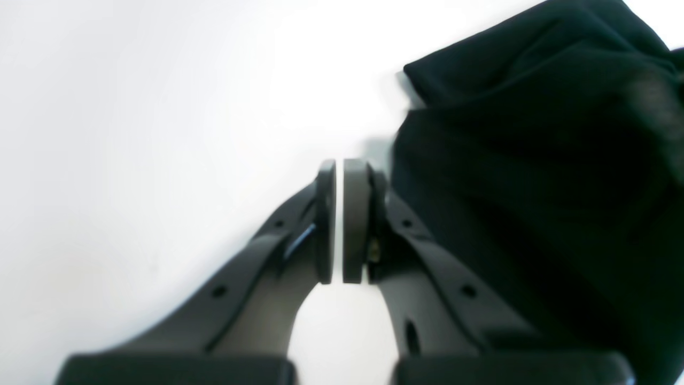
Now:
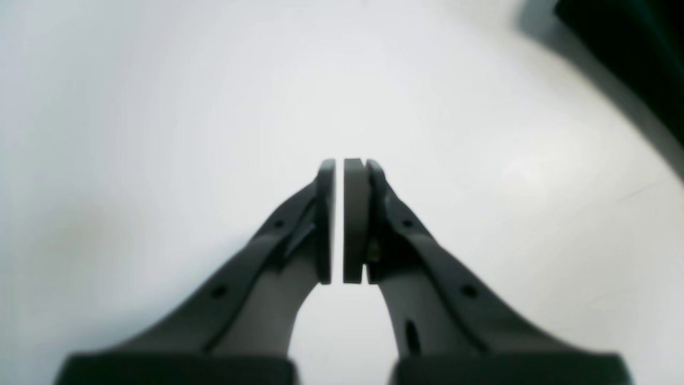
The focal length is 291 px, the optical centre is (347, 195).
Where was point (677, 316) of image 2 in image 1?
out of view
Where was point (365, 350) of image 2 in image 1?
out of view
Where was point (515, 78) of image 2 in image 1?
[346, 337]
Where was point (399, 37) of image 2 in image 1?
hidden
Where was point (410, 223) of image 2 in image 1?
on the gripper
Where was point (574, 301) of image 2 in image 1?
out of view
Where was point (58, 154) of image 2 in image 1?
out of view
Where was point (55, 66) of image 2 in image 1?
out of view
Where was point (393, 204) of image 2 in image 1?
on the gripper
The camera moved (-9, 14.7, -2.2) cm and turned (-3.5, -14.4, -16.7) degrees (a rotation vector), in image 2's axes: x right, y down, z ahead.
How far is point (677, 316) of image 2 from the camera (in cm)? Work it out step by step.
In image 1: out of view, so can't triangulate
Depth ≈ 15.3 cm
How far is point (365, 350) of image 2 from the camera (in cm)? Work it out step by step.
In image 1: out of view, so can't triangulate
Depth ≈ 17.7 cm
